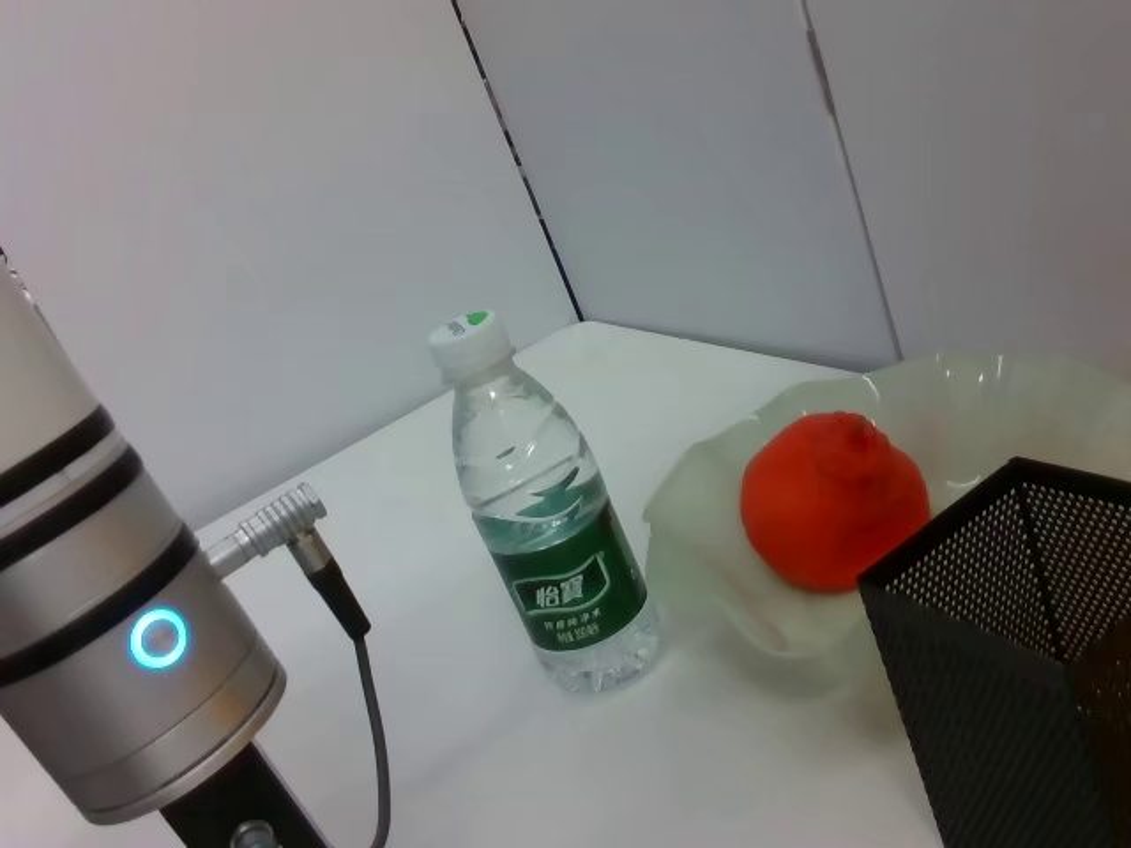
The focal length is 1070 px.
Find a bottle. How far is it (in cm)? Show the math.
Location: (548, 511)
Edges: (464, 320), (615, 686)
Apparent span = √((615 − 464)² + (686 − 320)²) = 396 px
Physical span ≈ 17.8 cm
Depth = focal length × physical span ÷ apparent span = 1070 × 17.8 ÷ 396 = 48.1 cm
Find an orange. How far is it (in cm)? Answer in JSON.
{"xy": [831, 497], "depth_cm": 47.0}
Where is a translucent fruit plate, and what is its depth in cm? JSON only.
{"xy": [992, 398], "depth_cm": 51.7}
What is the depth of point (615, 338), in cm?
93.0
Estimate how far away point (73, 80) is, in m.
0.784
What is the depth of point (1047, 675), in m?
0.259
